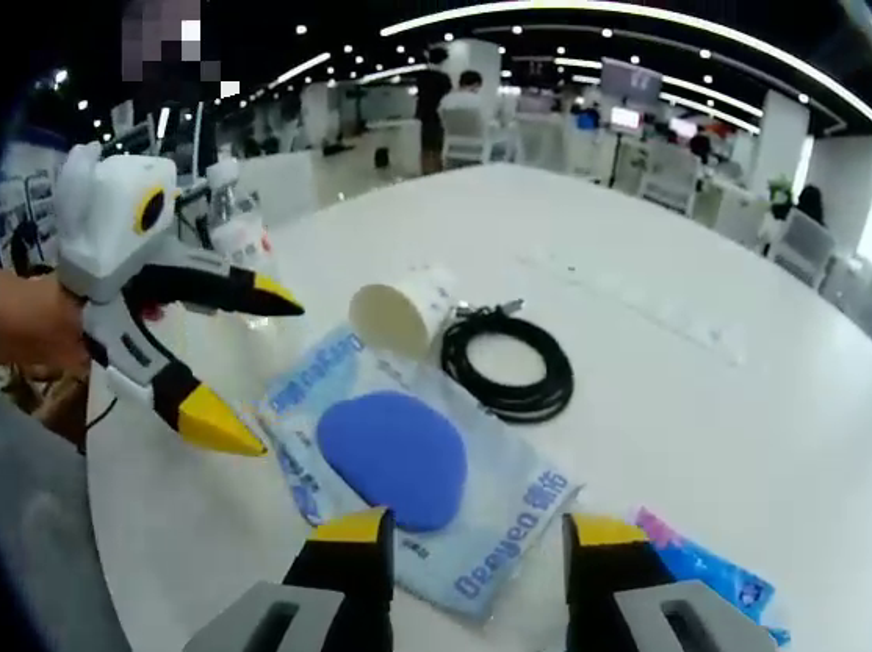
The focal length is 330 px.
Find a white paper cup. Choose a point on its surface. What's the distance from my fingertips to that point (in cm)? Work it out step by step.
Where the fingertips would meet: at (502, 504), depth ≈ 12.8 cm
White paper cup: at (399, 316), depth ≈ 23.4 cm
Ahead = object depth - fingertip depth = 23.4 - 12.8 = 10.6 cm
Right of the fingertips ≈ -6.5 cm
Down from the fingertips ≈ -9.3 cm
Straight-line distance = √(ahead² + right² + down²) = √(10.6² + (-6.5)² + (-9.3)²) = 15.5 cm
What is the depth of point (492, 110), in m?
2.178
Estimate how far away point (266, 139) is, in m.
3.184
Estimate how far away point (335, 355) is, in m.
0.242
